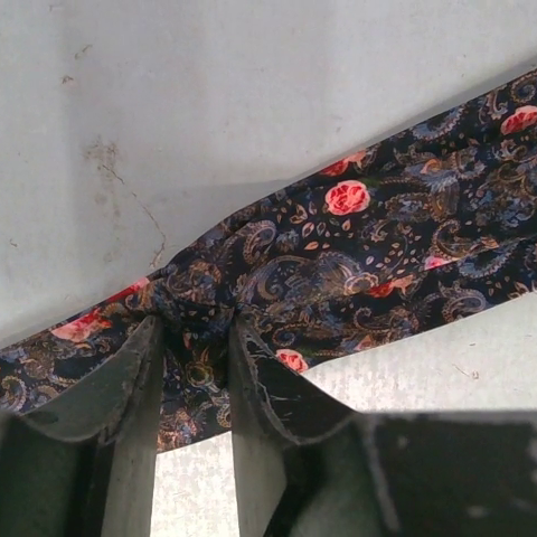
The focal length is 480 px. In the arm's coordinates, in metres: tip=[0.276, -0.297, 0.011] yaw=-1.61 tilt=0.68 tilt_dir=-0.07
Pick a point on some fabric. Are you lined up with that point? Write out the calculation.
Fabric: pixel (511, 195)
Where the gripper would land if lowered straight down: (195, 326)
Error right in the image ≈ 0.092 m
Error up in the image ≈ 0.041 m
Image right, in the arm's axes = (cos(yaw), sin(yaw)) = (cos(-1.61), sin(-1.61)) = (-0.039, -0.999)
Image up, in the arm's axes = (-sin(yaw), cos(yaw)) = (0.999, -0.039)
Move = error right · image right + error up · image up = 0.092 · (-0.039, -0.999) + 0.041 · (0.999, -0.039) = (0.037, -0.094) m
Target = tip + move = (0.276, -0.297) + (0.037, -0.094) = (0.313, -0.391) m
Length of the move = √(0.037² + (-0.094)²) = 0.101 m
Lined up (within 0.02 m)? 0.101 ≥ 0.02, so no
